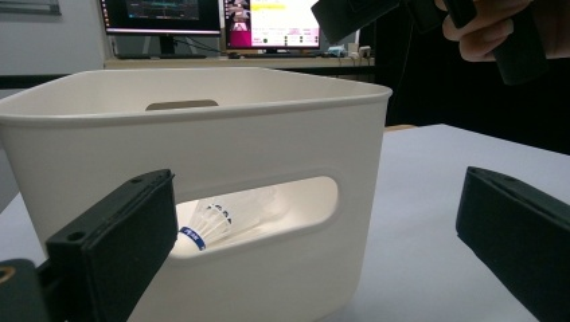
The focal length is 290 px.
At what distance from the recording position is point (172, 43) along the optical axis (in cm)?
172.9

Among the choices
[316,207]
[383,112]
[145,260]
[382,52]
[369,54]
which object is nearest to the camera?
[145,260]

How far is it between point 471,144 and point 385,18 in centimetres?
112.8

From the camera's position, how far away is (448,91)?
4.527ft

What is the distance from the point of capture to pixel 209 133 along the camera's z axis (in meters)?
0.108

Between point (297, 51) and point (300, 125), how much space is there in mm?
1874

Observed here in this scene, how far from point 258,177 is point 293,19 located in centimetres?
186.1

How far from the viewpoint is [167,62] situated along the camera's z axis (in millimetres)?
1337

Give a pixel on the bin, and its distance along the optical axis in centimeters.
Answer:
(323, 201), 24.3 centimeters

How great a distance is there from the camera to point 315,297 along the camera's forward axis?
17.2cm

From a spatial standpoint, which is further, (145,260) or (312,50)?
(312,50)

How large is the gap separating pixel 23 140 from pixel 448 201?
0.380m

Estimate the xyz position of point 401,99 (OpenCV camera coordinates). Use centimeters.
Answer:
(61.1, -31.6, 151.4)

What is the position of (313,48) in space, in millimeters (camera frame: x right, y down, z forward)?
(192, -723, 1879)

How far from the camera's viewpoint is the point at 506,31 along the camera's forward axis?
17.2 cm

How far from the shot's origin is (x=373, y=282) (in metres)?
0.223

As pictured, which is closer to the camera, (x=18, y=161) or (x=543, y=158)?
(x=18, y=161)

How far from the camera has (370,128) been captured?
14.7 cm
